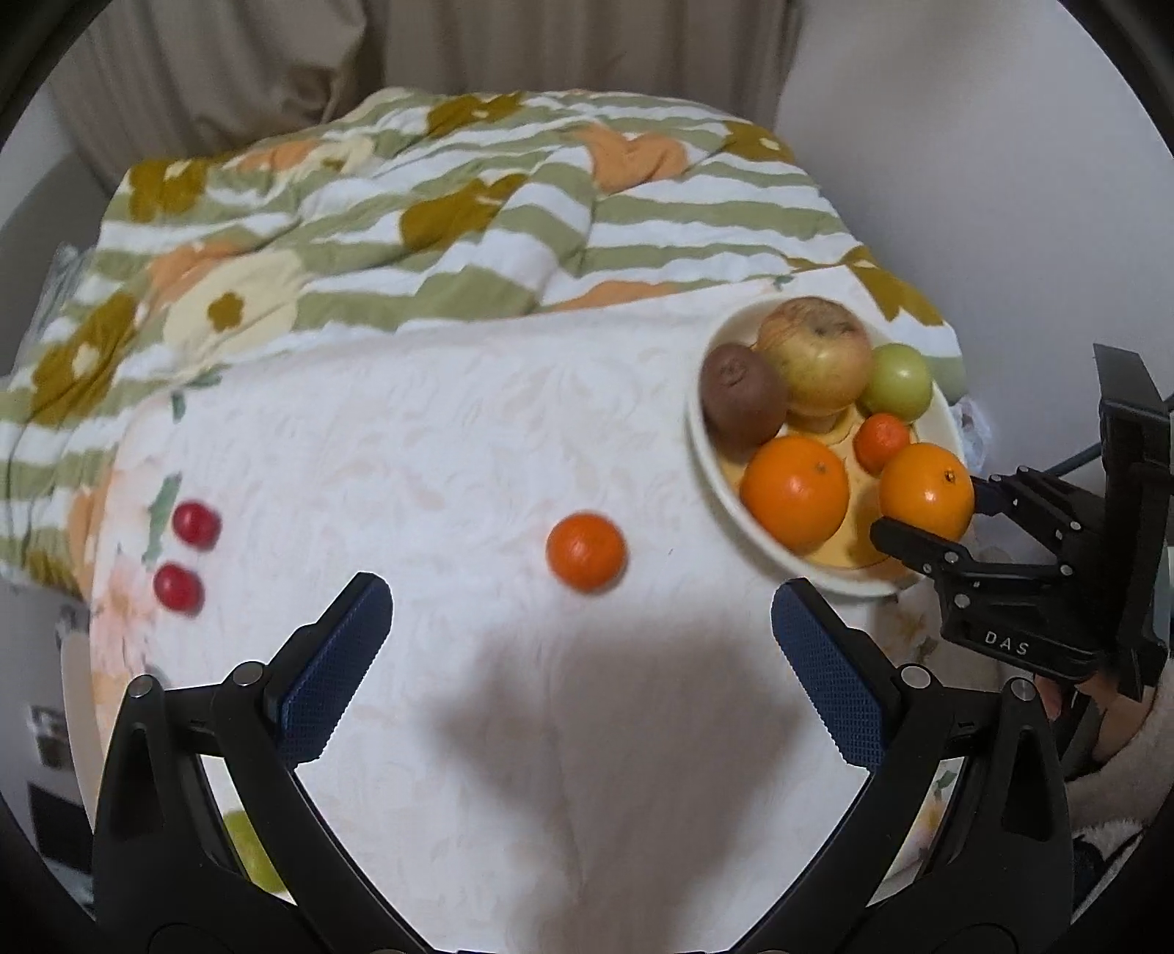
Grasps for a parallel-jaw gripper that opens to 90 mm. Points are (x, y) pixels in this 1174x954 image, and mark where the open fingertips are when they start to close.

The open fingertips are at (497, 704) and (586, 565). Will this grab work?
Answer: No

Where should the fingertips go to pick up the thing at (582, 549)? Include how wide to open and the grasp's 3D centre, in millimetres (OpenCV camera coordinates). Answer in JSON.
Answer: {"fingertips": [[528, 545], [643, 569]], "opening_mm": 58, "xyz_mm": [0, 53, 217]}

